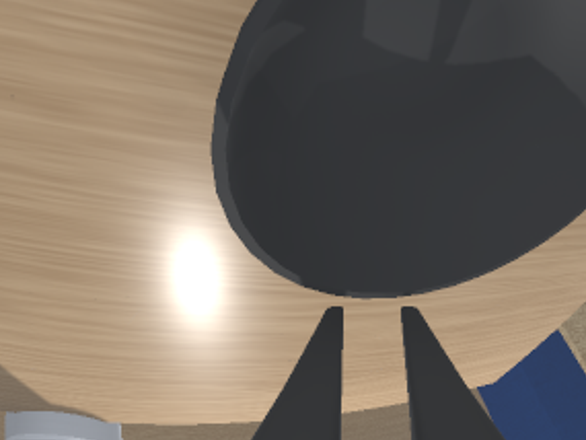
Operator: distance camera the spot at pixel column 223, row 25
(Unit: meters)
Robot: 0.117
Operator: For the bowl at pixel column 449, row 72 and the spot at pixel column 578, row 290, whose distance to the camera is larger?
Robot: spot at pixel column 578, row 290
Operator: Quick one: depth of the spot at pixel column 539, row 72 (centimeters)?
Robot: 14.0
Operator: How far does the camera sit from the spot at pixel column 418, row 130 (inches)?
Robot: 6.0
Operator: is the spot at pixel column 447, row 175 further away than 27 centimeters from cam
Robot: no
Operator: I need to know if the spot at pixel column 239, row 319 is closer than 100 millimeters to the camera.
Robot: no
